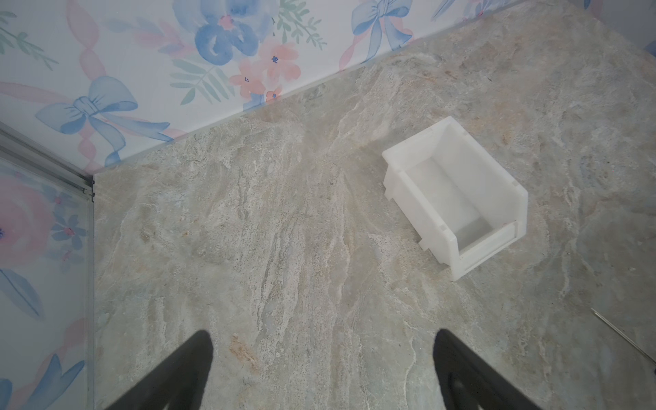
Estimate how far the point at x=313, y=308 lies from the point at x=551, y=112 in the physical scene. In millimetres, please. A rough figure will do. 523 mm.
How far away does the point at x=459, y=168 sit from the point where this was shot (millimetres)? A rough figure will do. 352 mm.
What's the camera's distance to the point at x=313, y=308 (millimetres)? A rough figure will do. 324 mm.
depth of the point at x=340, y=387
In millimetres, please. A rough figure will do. 287 mm.
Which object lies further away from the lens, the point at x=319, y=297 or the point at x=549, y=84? The point at x=549, y=84.
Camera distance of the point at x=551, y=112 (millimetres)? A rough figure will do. 413 mm.
